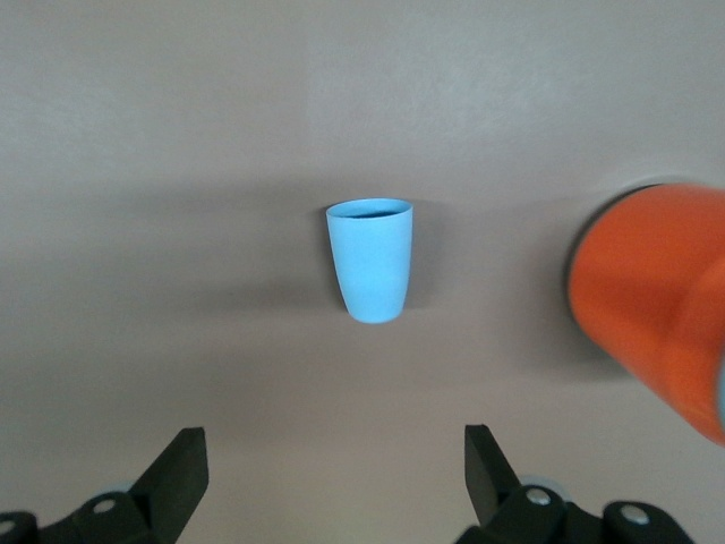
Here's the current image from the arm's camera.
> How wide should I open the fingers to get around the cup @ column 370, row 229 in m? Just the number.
0.069
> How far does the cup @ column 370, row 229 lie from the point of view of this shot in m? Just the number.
0.365
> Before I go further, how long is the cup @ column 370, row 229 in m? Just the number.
0.120
